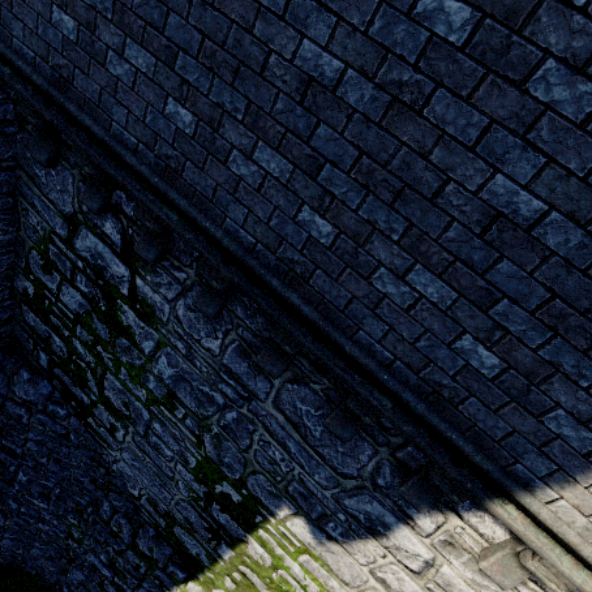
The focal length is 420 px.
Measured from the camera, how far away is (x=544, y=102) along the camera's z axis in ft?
7.49

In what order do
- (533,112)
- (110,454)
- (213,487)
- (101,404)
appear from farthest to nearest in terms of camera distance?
(110,454) → (101,404) → (213,487) → (533,112)

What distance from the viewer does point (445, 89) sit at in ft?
8.13

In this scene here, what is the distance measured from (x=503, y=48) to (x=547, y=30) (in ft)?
0.63

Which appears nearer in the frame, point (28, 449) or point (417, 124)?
point (417, 124)

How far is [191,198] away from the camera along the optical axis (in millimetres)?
3781

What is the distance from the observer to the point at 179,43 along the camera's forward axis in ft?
10.6

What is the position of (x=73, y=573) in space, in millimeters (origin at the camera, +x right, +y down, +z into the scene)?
(-5474, 6799, 9917)

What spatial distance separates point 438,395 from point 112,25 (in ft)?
13.3

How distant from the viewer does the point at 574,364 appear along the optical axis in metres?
2.71

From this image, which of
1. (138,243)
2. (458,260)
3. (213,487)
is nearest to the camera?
(458,260)

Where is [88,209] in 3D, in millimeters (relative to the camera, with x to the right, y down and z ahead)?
(-2771, -1152, 5432)

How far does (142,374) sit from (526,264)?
18.0ft

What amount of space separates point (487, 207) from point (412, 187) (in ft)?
1.54

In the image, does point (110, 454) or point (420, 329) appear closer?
point (420, 329)

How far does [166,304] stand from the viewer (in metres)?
5.37

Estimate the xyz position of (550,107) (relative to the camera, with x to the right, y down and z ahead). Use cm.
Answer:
(134, -99, 228)

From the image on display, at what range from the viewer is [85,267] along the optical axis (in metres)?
6.00

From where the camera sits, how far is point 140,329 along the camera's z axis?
19.3 ft

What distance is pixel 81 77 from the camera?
389 centimetres

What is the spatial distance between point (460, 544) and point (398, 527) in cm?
67

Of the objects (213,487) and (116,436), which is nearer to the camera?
(213,487)

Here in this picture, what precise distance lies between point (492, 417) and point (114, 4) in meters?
4.42
